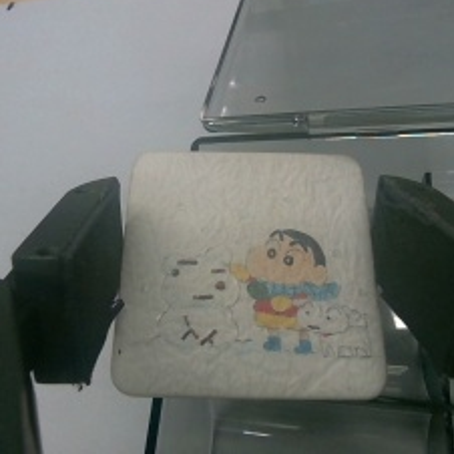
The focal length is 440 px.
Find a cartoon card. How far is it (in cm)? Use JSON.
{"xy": [248, 320], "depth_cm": 8.4}
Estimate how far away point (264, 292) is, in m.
0.09
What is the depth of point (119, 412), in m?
0.14
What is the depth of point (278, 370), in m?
0.08
